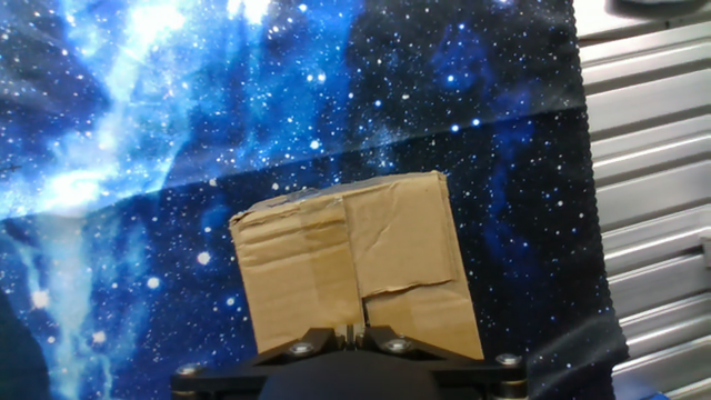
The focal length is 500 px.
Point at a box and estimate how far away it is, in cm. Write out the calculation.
Position in the image: (349, 256)
Endpoints: (249, 303), (461, 261)
Span in pixels = √((461 - 249)² + (303 - 261)²) = 216 px
True span ≈ 10.7 cm
Distance = focal length · true span / span in pixels = 500 · 10.7 / 216 = 24.8 cm
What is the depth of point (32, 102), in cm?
34.9
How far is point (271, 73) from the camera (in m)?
0.38
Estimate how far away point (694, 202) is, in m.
0.45
